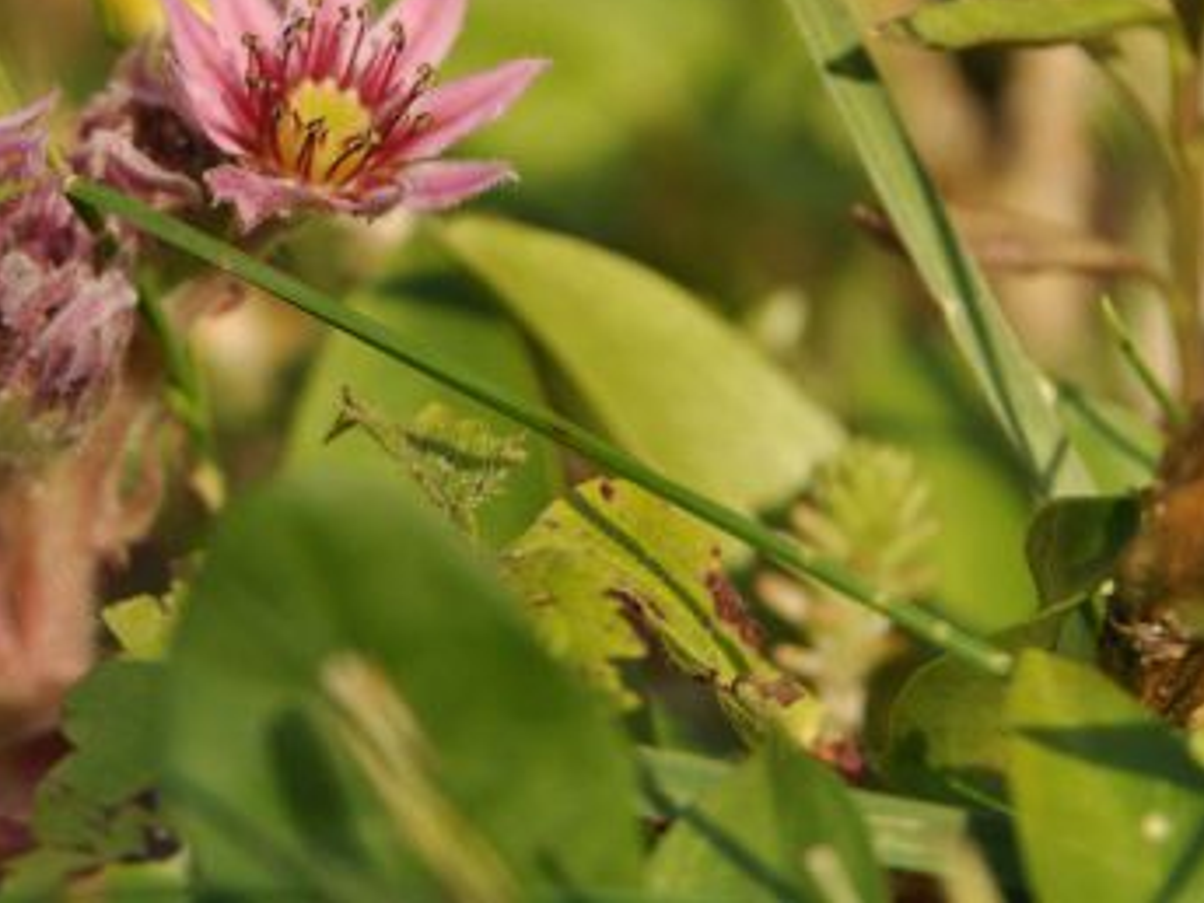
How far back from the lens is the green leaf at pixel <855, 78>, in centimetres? Roughly 20.5 centimetres.
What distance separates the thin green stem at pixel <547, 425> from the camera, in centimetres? I'd say 18.5 centimetres.
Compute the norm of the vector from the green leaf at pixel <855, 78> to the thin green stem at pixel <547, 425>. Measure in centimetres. Roughly 3.1 centimetres.
